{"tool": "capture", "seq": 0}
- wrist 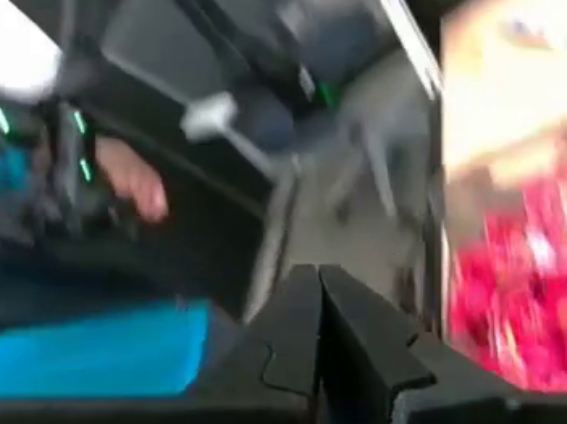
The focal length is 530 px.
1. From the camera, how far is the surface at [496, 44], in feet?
Its depth is about 1.8 feet.
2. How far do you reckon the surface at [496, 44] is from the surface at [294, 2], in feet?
8.2 feet
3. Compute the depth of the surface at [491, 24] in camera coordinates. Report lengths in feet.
The camera is 1.9 feet from the surface at [491, 24].
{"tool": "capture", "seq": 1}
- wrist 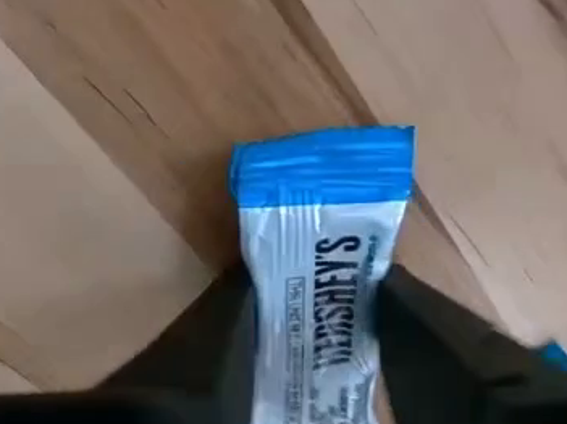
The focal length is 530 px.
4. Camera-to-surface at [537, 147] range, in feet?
0.3 feet, roughly.
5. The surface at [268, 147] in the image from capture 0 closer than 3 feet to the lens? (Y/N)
N
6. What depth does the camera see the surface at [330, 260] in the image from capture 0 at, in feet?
Close to 6.9 feet.
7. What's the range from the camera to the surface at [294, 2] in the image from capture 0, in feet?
Roughly 9.4 feet from the viewpoint.
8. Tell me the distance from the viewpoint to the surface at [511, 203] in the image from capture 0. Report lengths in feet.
I'd say 1.2 feet.
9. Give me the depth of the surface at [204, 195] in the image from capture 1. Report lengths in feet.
Close to 0.3 feet.
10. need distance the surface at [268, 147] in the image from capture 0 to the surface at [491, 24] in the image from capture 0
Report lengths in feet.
I'd say 4.0 feet.
